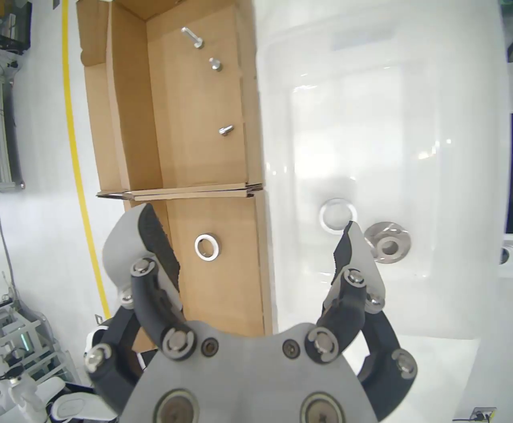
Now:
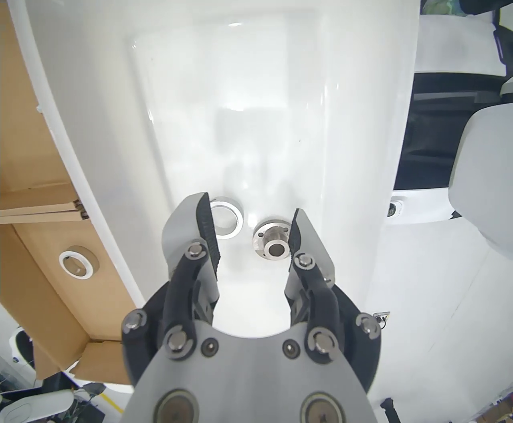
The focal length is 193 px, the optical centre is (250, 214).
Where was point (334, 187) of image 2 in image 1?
[448, 193]
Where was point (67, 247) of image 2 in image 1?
[203, 233]
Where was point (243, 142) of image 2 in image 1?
[363, 153]
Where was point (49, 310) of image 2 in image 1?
hidden
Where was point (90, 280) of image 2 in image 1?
[208, 265]
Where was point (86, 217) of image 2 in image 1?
[251, 195]
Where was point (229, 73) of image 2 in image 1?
[358, 105]
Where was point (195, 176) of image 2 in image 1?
[319, 180]
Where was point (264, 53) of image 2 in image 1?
[385, 91]
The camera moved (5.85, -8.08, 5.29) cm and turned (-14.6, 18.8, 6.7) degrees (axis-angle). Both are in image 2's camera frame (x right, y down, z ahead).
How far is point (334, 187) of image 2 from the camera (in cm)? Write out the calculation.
Match in image 1: (448, 193)
Lens distortion: too large to triangulate
Depth ≈ 21.2 cm
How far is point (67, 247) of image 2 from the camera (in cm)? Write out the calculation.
Match in image 1: (203, 233)
Lens distortion: too large to triangulate
Depth ≈ 25.7 cm
